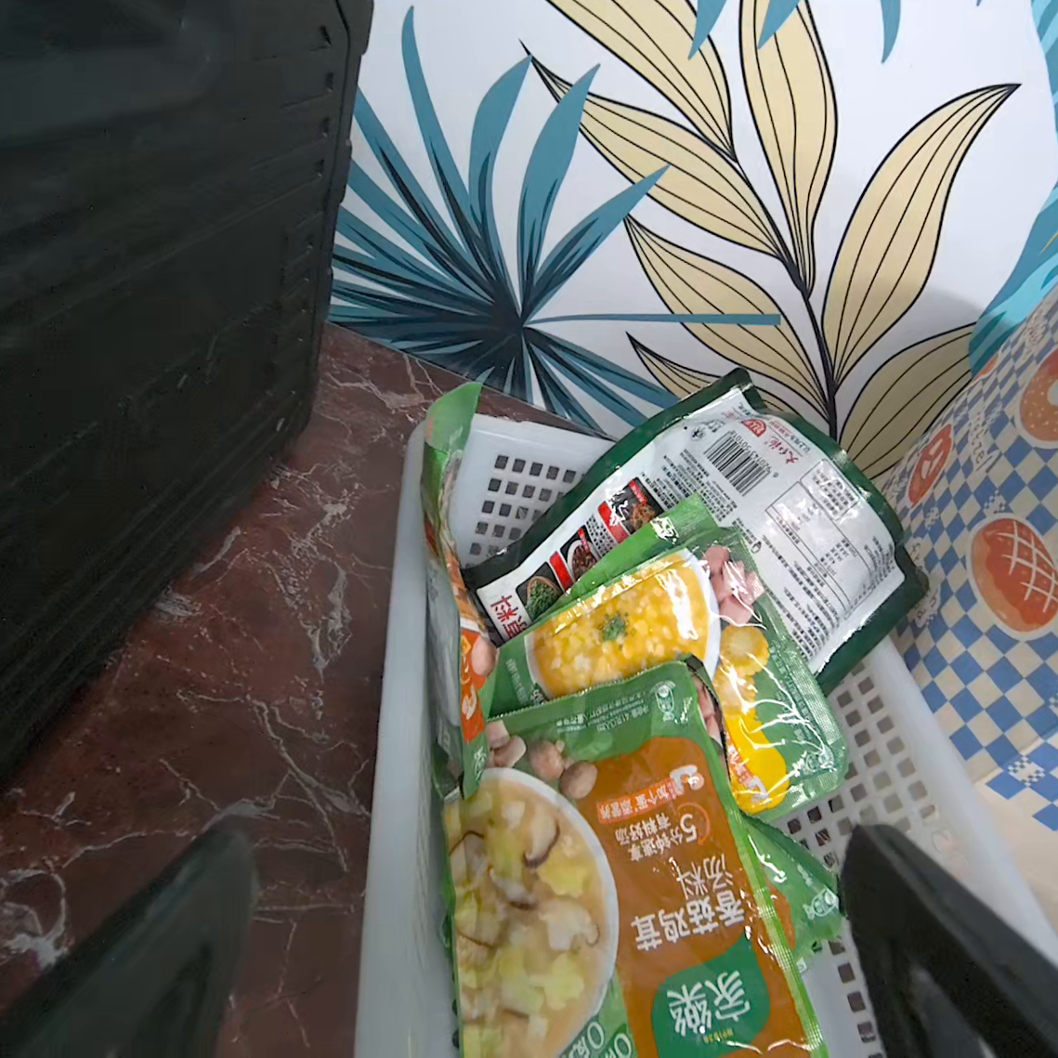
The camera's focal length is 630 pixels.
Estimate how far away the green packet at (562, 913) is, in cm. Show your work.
True size ≈ 12.5 cm
Opposite edges: (454, 947), (756, 855)
Size in the image = √((756 - 454)² + (947 - 855)²) = 316 px
Distance from the camera = focal length × true size / size in the image = 630 × 12.5 / 316 = 24.9 cm
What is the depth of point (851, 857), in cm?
9.4
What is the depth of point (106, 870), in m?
0.240
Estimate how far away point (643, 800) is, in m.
0.259
